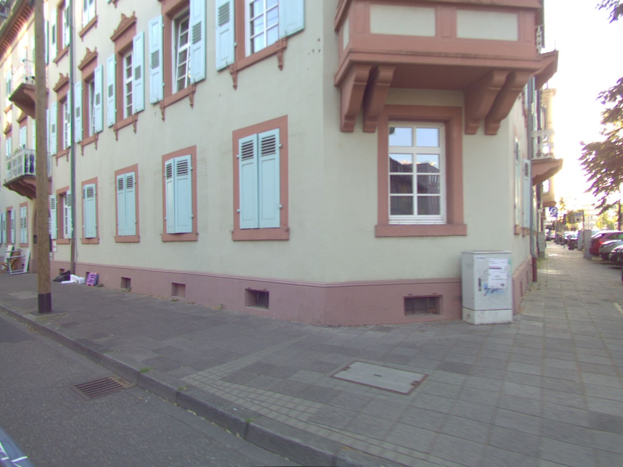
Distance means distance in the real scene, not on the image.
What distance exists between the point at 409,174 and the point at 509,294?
2.23m

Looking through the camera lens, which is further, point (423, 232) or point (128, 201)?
point (128, 201)

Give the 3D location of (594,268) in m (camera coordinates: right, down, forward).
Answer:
(11.15, 1.35, 15.79)

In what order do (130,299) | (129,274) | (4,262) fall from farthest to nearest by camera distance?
1. (4,262)
2. (129,274)
3. (130,299)

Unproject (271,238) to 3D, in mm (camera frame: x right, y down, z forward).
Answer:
(-671, 84, 6449)

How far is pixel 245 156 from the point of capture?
6.87m

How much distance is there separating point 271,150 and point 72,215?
31.6 feet

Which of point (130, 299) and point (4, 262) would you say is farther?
point (4, 262)

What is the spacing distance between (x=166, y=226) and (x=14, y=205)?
14886mm

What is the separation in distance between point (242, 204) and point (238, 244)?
0.73 meters

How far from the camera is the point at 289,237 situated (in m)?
6.23

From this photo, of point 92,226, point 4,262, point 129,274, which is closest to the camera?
point 129,274

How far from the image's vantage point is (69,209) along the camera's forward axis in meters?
13.0

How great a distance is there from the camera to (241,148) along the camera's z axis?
6996 millimetres

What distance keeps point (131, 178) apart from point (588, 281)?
12791 mm

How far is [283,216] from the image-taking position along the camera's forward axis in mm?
6316

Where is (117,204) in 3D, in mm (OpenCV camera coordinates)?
(-5321, -766, 10445)

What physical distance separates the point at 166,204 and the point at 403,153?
537 centimetres

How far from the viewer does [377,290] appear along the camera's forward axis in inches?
229

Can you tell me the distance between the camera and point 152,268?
9199mm

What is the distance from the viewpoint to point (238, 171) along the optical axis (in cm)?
710

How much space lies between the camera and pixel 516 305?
18.5 ft

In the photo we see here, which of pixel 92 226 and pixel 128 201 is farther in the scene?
pixel 92 226
